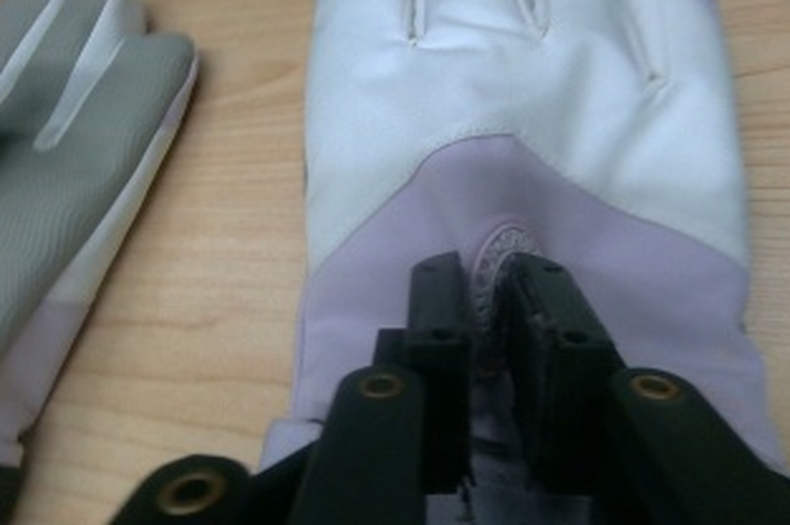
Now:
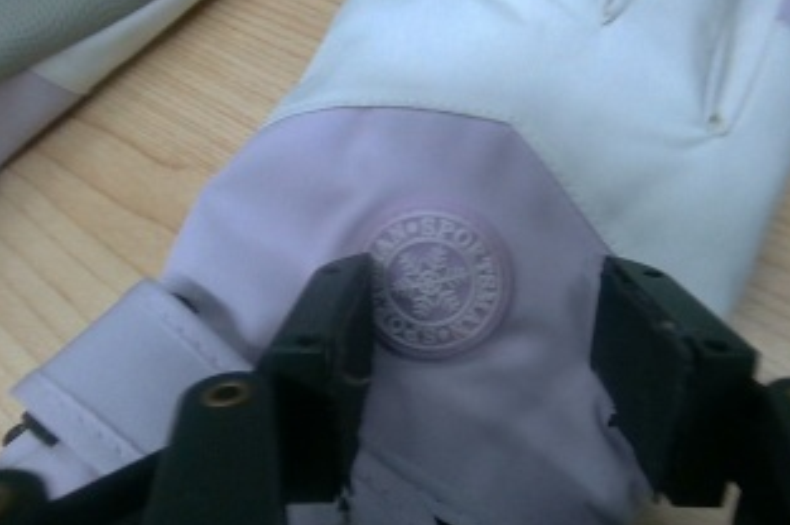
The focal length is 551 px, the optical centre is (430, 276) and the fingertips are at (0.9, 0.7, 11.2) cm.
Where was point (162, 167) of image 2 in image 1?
[198, 330]
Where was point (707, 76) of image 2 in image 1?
[630, 47]
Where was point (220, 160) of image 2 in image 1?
[249, 299]
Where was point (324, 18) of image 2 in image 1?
[276, 140]
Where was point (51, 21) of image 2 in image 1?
[46, 250]
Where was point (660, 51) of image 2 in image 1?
[589, 38]
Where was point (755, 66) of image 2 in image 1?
[661, 23]
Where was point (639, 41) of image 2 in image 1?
[572, 35]
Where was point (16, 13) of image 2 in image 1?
[13, 258]
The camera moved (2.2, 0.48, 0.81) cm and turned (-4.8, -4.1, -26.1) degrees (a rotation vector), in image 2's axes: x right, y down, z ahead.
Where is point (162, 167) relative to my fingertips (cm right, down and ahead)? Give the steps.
Same point in image 1: (198, 330)
Lens distortion: small
Corrected for the turn = (198, 330) rotated by (4.8, 4.1, 26.1) degrees = (251, 188)
Disparity in x = 251 - 162 = 89 px
Pixels from centre = 251 - 430 = -179 px
Depth = (focal length · move right - pixels from centre · move ahead) / disparity = (551 · 2.2 - (-179) · 0.81) / 89 = (1212.2 - (-144.99)) / 89 = 1357.19 / 89 = 15.2 cm
Right of the camera = (x - centre x) · depth / focal length = (162 - 430) · 15.2 / 551 = -7.4 cm
Down from the camera = (y - centre y) · depth / focal length = (167 - 276) · 15.2 / 551 = -3.0 cm
Offset = (right, down, depth) - fingertips = (-7.4, -3.0, 15.2) - (0.9, 0.7, 11.2) = (-8.3, -3.7, 4.0) cm
Is that point where the fingertips would close? no
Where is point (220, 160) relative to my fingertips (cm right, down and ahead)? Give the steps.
Same point in image 1: (249, 299)
Lens distortion: small
Corrected for the turn = (249, 299) rotated by (4.8, 4.1, 26.1) degrees = (308, 182)
Disparity in x = 308 - 220 = 88 px
Pixels from centre = 308 - 430 = -122 px
Depth = (focal length · move right - pixels from centre · move ahead) / disparity = (551 · 2.2 - (-122) · 0.81) / 88 = (1212.2 - (-98.82)) / 88 = 1311.02 / 88 = 14.9 cm
Right of the camera = (x - centre x) · depth / focal length = (220 - 430) · 14.9 / 551 = -5.7 cm
Down from the camera = (y - centre y) · depth / focal length = (160 - 276) · 14.9 / 551 = -3.1 cm
Offset = (right, down, depth) - fingertips = (-5.7, -3.1, 14.9) - (0.9, 0.7, 11.2) = (-6.6, -3.8, 3.7) cm
Is that point where the fingertips would close? no
